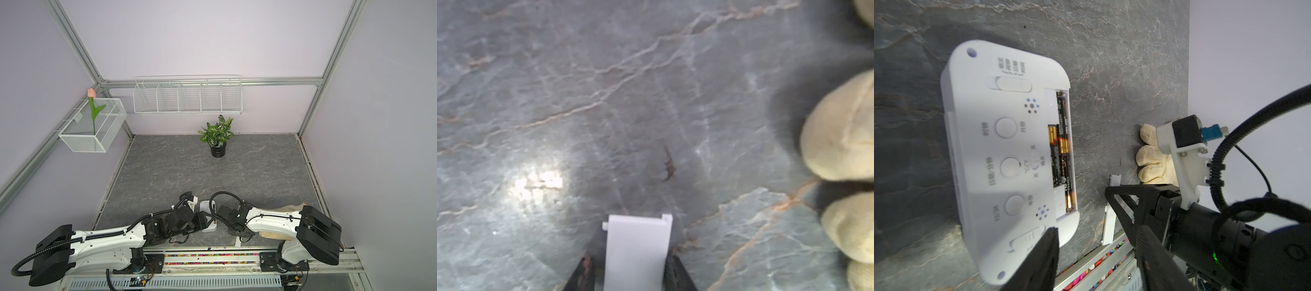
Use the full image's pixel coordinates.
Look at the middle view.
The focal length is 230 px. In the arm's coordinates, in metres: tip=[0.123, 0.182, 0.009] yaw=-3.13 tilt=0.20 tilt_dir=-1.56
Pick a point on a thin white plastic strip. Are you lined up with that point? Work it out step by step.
Thin white plastic strip: pixel (635, 271)
Where the gripper would land: (629, 271)
Offset right in the picture ≈ 0.003 m
Offset up in the picture ≈ 0.001 m
Picture right, in the arm's axes = (cos(yaw), sin(yaw)) = (cos(-3.13), sin(-3.13)) = (-1.000, -0.012)
Picture up, in the arm's axes = (-sin(yaw), cos(yaw)) = (0.012, -1.000)
Move = offset right × picture right + offset up × picture up = 0.003 × (-1.000, -0.012) + 0.001 × (0.012, -1.000) = (-0.003, -0.001) m
Goal = tip + move = (0.123, 0.182) + (-0.003, -0.001) = (0.120, 0.181) m
Distance to move = √((-0.003)² + (-0.001)²) = 0.003 m
Lined up (within 0.02 m)? 0.003 < 0.02, so yes
